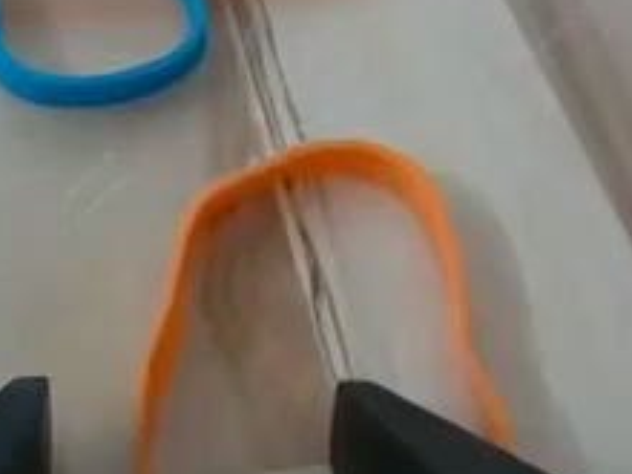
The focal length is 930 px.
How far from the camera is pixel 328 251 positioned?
0.415 ft

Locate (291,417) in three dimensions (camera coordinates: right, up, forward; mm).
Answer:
(-3, -22, 113)

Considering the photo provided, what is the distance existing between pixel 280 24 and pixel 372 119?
0.074 feet

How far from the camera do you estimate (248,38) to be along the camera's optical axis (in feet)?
0.478

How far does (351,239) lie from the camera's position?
0.420ft

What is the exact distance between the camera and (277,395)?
11.4cm

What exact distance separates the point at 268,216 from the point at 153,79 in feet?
0.090

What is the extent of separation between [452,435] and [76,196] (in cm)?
6.2

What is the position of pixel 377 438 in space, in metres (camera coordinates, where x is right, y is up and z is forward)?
(0.006, -0.020, 0.093)

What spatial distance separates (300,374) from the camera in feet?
0.381

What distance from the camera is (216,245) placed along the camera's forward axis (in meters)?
0.125

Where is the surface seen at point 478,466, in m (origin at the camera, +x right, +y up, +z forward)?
(0.014, -0.020, 0.086)

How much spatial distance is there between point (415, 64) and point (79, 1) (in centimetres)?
5.3

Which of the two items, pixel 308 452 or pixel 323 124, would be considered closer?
pixel 308 452

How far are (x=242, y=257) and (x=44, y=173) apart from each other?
0.101 ft

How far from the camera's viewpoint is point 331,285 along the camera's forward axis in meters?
0.124

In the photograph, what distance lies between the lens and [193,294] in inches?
4.74

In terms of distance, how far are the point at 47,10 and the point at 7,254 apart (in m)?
0.046

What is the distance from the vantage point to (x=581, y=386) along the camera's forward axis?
0.121 meters
